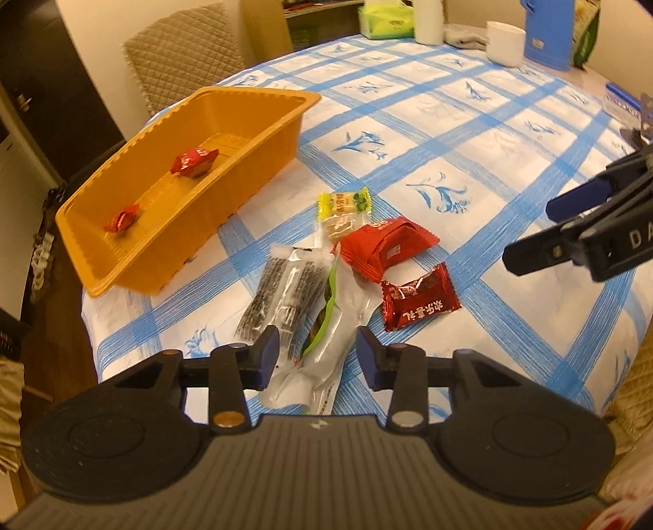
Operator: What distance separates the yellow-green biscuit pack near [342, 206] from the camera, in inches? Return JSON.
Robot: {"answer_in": 9.8}
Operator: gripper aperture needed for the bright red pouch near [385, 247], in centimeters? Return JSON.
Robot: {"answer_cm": 3.5}
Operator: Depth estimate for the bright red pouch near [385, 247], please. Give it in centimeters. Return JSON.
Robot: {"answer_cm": 20.5}
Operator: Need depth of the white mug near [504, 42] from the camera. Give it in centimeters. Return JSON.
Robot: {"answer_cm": 38.6}
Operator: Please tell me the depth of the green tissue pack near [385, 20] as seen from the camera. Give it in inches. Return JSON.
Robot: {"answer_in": 21.2}
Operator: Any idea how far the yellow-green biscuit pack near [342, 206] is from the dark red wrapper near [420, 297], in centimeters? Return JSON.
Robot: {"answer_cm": 10.3}
